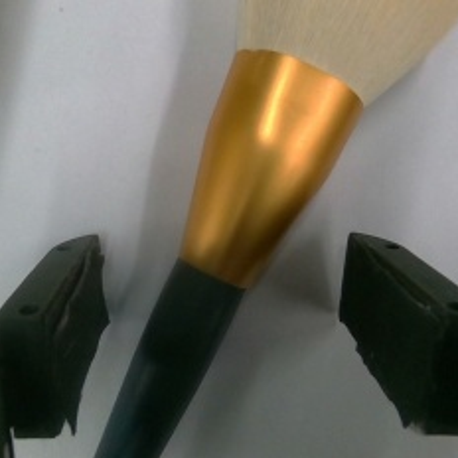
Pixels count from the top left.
- Work out how long the gold ferrule at x=285, y=119 is. Answer in millimeters.
- 44mm.
- Planning a pinch grasp on the gold ferrule at x=285, y=119: how wide is it (millimeters)?
- 24mm.
- What's the z-distance of the brush at x=324, y=50 from the camera (millimeters)?
- 79mm.
